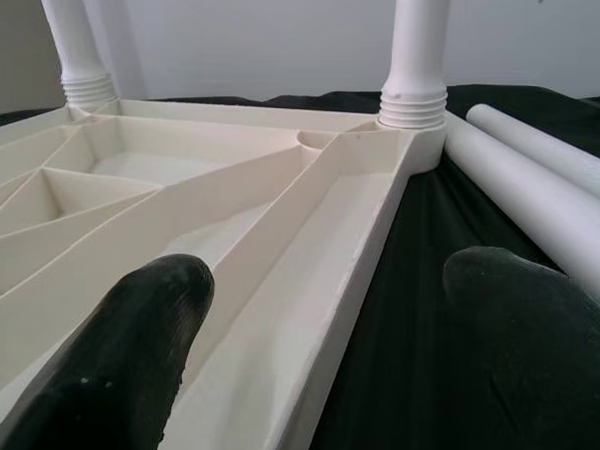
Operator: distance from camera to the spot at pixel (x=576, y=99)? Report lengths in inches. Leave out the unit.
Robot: 16.6
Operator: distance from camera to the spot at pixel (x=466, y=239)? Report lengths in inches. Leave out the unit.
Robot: 8.9
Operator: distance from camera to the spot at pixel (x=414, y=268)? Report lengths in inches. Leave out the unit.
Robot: 8.3
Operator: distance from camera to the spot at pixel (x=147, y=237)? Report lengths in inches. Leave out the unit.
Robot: 8.1
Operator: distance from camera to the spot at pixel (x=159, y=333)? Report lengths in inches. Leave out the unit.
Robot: 2.7
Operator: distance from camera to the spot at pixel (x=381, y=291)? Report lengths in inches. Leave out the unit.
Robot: 7.7
